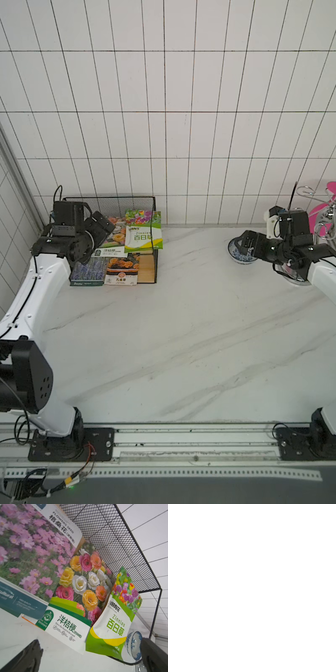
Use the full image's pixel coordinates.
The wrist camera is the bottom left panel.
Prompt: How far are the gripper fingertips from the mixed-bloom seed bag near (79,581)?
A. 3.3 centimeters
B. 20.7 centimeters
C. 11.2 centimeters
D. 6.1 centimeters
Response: C.

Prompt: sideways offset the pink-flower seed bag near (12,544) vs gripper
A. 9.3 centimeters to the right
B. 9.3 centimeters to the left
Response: B.

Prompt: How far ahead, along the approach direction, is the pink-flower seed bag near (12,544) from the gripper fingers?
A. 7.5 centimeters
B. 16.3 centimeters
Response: A.

